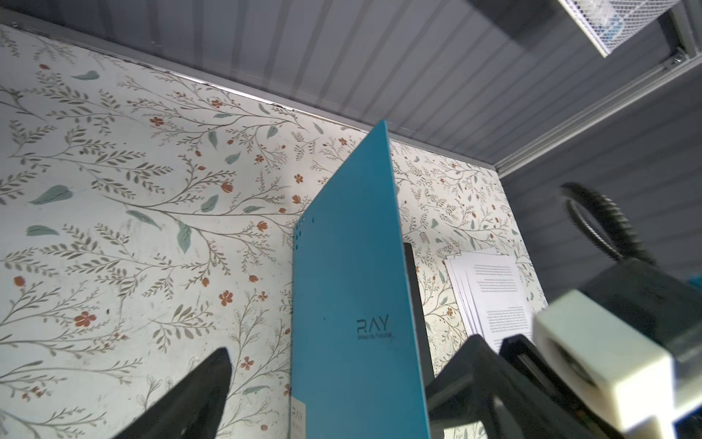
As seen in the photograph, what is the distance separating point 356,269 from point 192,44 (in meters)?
0.45

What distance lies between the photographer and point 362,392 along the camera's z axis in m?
0.18

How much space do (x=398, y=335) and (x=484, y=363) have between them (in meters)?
0.08

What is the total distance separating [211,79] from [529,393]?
536mm

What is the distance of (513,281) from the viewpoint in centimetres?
64.4

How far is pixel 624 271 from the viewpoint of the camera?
9.2 cm

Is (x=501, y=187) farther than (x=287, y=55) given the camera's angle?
Yes

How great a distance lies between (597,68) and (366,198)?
0.72 m

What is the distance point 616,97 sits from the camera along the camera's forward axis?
2.101 ft

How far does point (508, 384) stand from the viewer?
0.07 m

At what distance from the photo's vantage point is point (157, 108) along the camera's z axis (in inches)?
14.14

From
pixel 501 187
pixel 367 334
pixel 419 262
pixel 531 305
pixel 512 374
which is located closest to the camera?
pixel 512 374

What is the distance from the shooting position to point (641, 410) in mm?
78

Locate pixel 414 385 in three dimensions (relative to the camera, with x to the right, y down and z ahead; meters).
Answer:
(0.036, 0.090, 0.143)

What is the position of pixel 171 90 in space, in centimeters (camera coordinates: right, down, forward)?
(-27.7, -18.7, 37.9)

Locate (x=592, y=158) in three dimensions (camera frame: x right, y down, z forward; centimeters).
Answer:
(67.2, -15.8, 68.3)

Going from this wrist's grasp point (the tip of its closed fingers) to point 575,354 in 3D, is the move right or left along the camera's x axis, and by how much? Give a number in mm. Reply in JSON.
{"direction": "right", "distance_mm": 78}

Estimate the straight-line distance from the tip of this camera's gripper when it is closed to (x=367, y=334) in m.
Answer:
0.10

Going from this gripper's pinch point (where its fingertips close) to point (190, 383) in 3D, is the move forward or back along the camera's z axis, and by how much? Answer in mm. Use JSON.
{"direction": "back", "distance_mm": 20}

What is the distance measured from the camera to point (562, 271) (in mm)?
720

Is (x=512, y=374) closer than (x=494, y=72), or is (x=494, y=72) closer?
(x=512, y=374)

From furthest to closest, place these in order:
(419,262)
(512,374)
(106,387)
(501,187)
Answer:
(501,187) → (419,262) → (106,387) → (512,374)

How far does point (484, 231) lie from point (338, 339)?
1.915ft

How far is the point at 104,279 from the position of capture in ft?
0.87

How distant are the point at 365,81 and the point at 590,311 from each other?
522 millimetres

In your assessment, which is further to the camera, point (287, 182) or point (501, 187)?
point (501, 187)

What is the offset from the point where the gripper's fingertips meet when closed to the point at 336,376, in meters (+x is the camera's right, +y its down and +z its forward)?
(-0.012, 0.079, 0.123)
